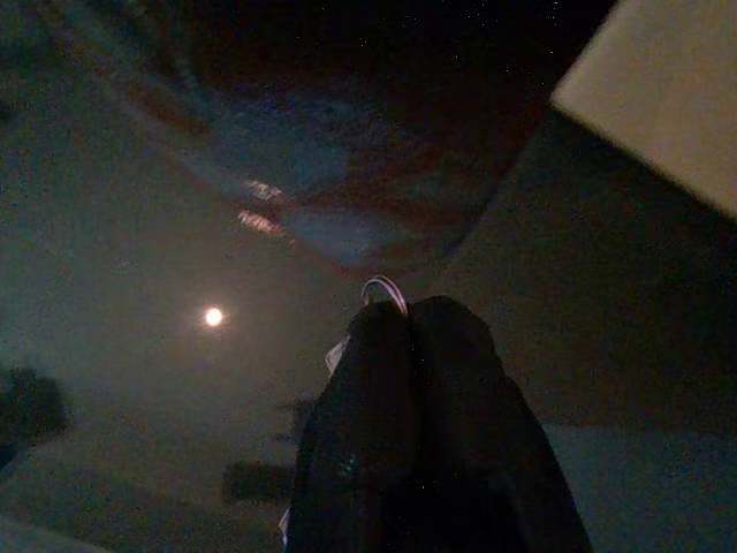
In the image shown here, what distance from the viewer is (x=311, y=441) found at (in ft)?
0.22

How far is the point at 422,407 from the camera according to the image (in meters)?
0.07

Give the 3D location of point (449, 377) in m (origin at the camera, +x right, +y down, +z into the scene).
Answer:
(0.012, 0.015, 0.068)

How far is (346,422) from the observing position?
6.1 centimetres

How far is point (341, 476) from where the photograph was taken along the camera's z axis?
56 millimetres

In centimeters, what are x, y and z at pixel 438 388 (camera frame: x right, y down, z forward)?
(1.0, 1.7, 6.7)

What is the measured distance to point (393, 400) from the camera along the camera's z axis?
63mm

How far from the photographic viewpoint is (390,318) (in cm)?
8.5

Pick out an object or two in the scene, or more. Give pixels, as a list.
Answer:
- ring [387,286]

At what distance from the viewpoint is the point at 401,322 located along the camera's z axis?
85mm

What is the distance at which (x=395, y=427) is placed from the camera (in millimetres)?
60
